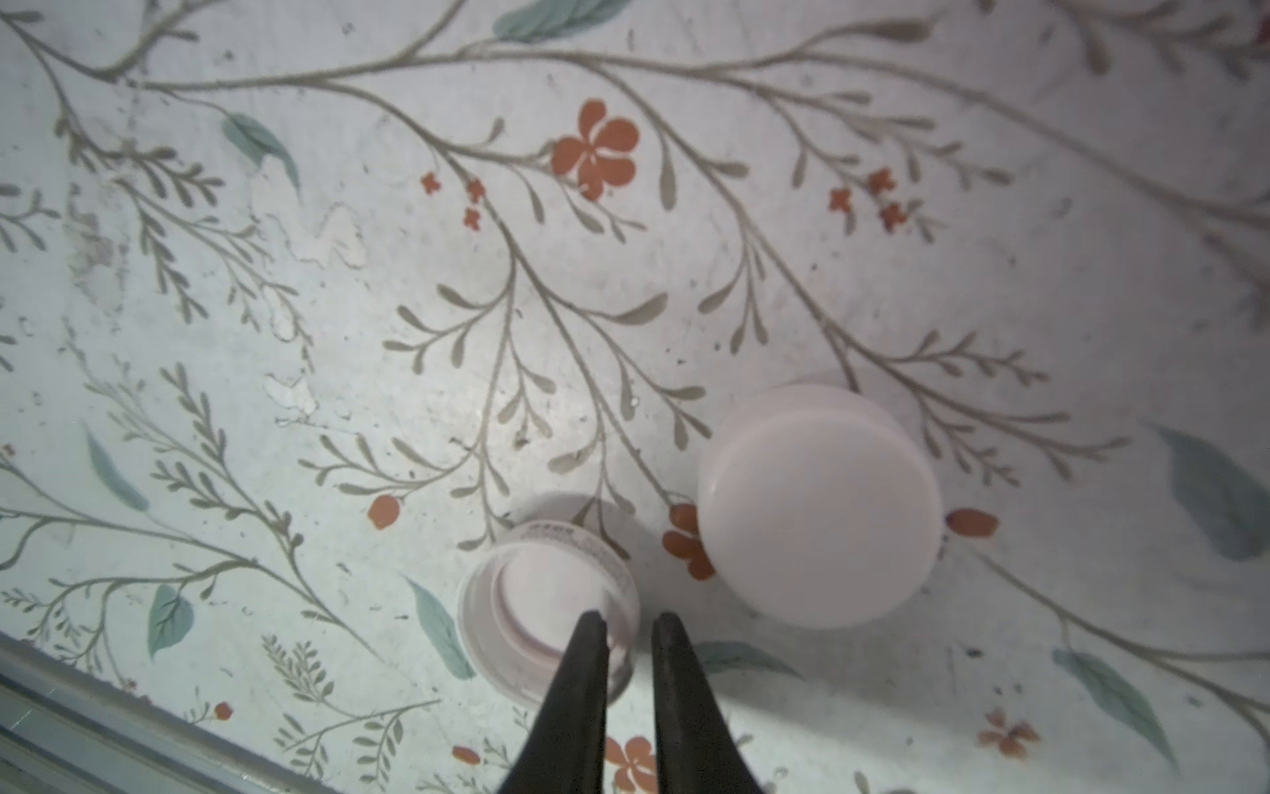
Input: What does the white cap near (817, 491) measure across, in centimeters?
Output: 3.9 cm
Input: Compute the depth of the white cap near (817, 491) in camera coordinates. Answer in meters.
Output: 0.076 m
